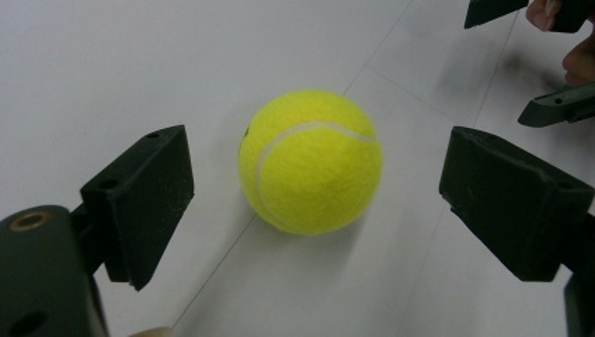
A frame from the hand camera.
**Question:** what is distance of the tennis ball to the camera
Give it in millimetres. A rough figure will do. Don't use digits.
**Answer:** one hundred twelve millimetres

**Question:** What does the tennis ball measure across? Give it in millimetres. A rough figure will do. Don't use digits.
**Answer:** sixty-one millimetres

